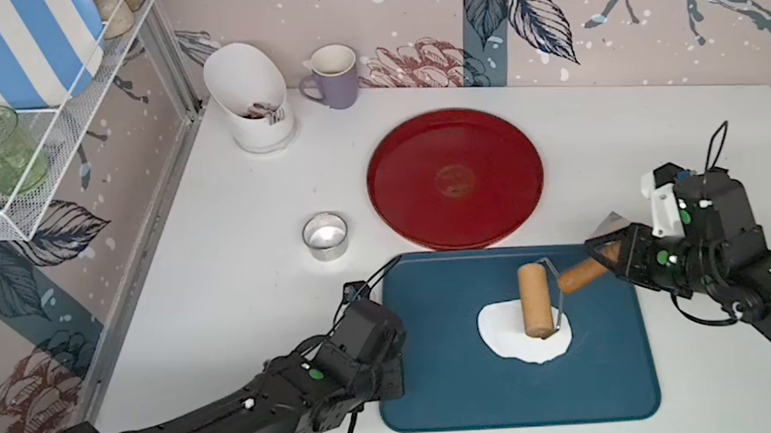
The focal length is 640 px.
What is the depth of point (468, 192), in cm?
110.5
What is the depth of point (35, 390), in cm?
84.3
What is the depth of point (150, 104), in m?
1.159
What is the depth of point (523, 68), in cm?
124.5
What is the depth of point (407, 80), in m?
1.265
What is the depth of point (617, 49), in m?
1.234
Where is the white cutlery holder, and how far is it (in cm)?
(248, 86), 111.0 cm
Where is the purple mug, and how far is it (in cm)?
(330, 77), 116.2 cm
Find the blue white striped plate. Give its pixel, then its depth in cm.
(8, 24), 74.5 cm
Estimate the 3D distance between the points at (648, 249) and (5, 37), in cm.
78.5
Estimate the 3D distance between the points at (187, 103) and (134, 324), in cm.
47.0
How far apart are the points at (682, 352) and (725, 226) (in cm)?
36.0
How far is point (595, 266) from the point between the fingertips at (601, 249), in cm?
3.3
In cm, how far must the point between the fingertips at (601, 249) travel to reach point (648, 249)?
10.5
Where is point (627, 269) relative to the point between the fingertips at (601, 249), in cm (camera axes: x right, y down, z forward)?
0.4, 0.5, -11.2
